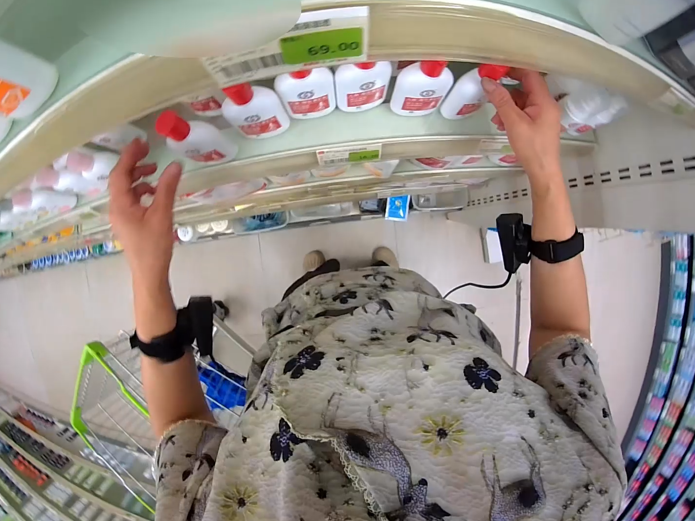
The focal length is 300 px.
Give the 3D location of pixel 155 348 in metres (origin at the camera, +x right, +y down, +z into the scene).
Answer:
(-0.205, 0.097, 0.266)

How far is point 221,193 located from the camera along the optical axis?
0.549 meters

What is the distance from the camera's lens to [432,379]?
20.7 cm

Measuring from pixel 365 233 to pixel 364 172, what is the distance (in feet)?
2.154

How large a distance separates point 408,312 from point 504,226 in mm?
158

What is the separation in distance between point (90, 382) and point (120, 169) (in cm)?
74.1

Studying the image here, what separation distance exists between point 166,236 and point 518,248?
38.1 cm

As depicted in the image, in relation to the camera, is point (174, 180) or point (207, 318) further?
point (207, 318)

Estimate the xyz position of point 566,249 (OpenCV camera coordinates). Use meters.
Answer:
(0.246, -0.012, 0.272)

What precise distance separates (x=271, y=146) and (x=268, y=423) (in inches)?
12.05

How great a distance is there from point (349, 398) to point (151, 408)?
0.252 m

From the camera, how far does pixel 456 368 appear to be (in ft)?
0.690

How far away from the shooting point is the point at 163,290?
0.860 feet

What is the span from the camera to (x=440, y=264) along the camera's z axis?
1335mm

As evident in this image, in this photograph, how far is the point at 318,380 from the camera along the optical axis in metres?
0.207

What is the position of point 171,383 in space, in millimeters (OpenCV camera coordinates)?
(-196, 141, 277)

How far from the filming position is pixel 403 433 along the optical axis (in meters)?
0.182

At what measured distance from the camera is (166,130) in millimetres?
219

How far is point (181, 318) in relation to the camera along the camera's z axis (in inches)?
11.84
